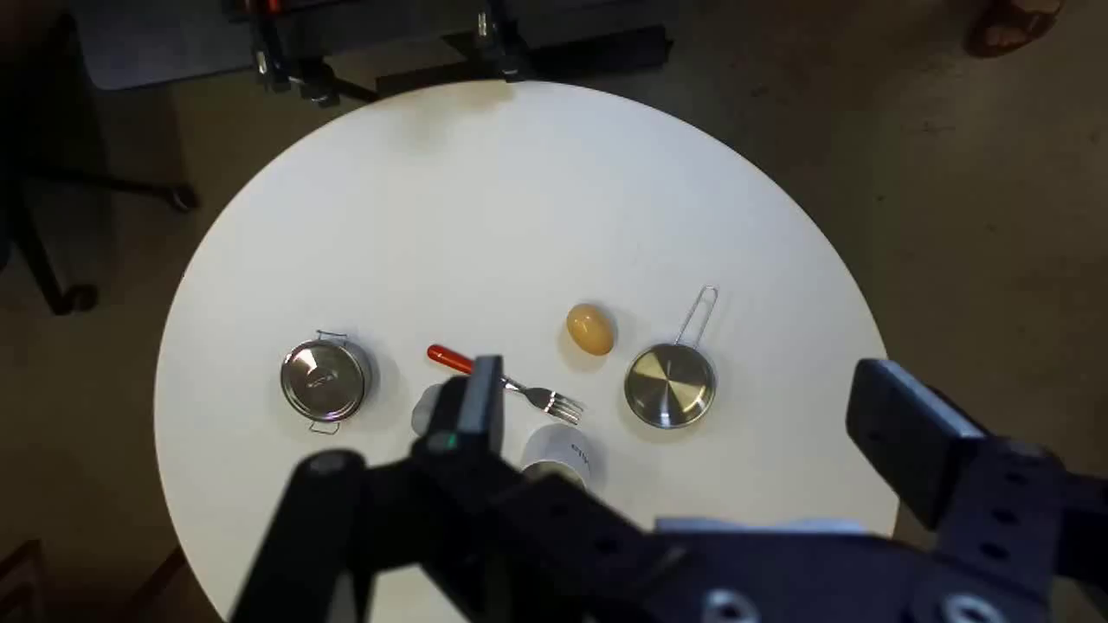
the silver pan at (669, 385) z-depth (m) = 0.698
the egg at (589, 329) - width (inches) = 2.4
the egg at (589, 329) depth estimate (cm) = 67.5
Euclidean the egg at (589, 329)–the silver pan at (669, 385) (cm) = 11.1
